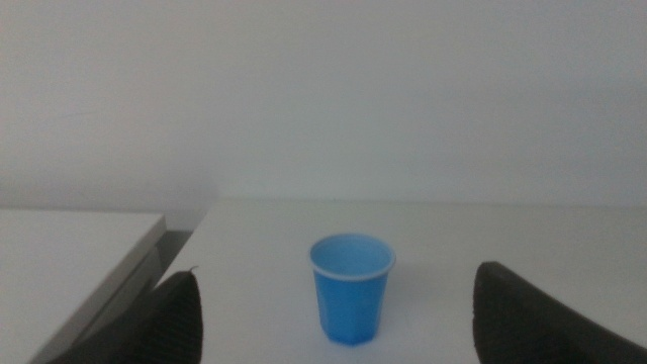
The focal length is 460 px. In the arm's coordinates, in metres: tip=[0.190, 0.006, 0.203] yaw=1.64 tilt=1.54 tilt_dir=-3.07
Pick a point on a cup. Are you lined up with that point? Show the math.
Cup: pixel (352, 288)
Where the gripper would land if it went straight down: below the image
Gap right in the image ≈ 0.020 m
Gap up in the image ≈ 0.193 m
Image right, in the arm's axes = (cos(yaw), sin(yaw)) = (cos(1.64), sin(1.64)) = (-0.069, 0.998)
Image up, in the arm's axes = (-sin(yaw), cos(yaw)) = (-0.998, -0.069)
Move = gap right · image right + gap up · image up = 0.020 · (-0.069, 0.998) + 0.193 · (-0.998, -0.069) = (-0.194, 0.007) m
Goal = tip + move = (0.190, 0.006) + (-0.194, 0.007) = (-0.004, 0.013) m
Distance to move = √((-0.194)² + 0.007²) = 0.194 m
Lined up (within 0.02 m)? 0.194 ≥ 0.02, so no
